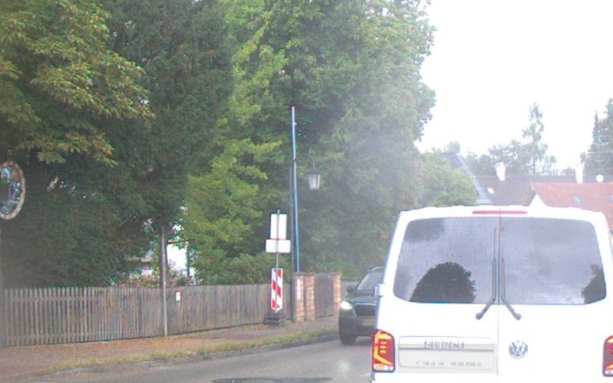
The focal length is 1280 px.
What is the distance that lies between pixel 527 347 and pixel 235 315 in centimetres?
2369

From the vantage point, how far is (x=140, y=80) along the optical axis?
2409 centimetres

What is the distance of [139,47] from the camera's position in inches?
940

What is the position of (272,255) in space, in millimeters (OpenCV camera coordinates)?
(-974, 1771, 37069)

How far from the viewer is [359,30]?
142ft

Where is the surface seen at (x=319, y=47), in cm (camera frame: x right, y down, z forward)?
(45, -468, 4407)

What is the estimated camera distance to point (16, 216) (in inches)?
902

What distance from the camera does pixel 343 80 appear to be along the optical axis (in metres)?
42.7

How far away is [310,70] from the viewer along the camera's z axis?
1694 inches

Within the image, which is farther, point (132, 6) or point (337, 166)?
point (337, 166)

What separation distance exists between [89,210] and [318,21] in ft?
69.6

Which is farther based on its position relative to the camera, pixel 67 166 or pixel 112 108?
pixel 67 166

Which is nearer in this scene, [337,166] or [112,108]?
[112,108]

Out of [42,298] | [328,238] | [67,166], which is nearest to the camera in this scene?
[42,298]

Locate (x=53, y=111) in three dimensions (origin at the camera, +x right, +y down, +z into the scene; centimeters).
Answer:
(-449, -135, 2328)

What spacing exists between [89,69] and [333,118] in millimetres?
24739

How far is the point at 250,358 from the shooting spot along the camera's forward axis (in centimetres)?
2249

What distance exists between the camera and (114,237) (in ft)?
82.2

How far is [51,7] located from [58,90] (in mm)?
1633

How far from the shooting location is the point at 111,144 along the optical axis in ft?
81.3

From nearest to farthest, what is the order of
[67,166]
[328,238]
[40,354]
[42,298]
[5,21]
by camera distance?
[5,21]
[40,354]
[42,298]
[67,166]
[328,238]

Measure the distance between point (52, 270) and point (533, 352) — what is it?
1712cm

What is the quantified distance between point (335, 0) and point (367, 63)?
235cm
